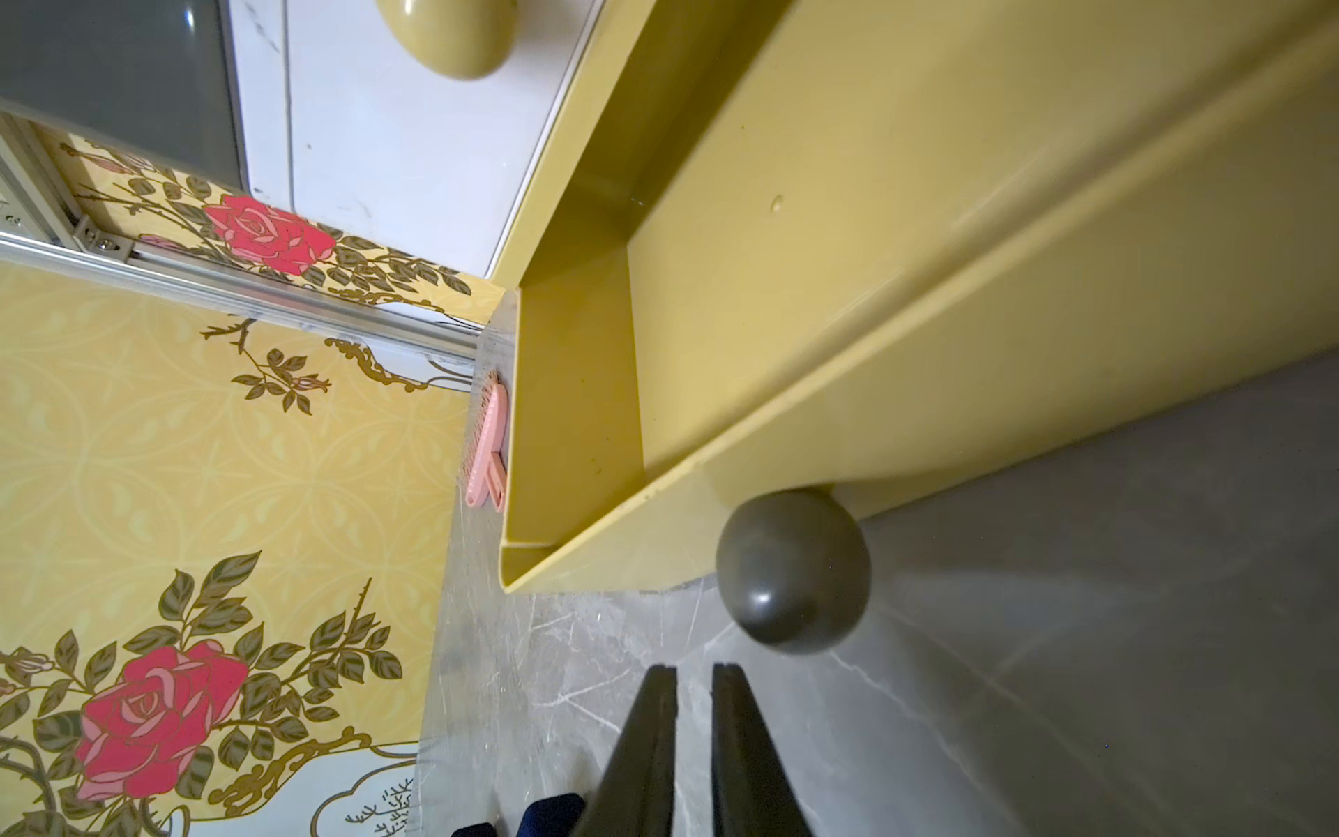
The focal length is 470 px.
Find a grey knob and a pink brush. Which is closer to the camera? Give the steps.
Grey knob: at (792, 556), depth ≈ 8.0 cm
Pink brush: at (485, 478), depth ≈ 44.9 cm
Depths: 8.0 < 44.9
Closer: grey knob
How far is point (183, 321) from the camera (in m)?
0.557
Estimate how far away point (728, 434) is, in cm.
7.1
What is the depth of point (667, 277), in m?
0.191
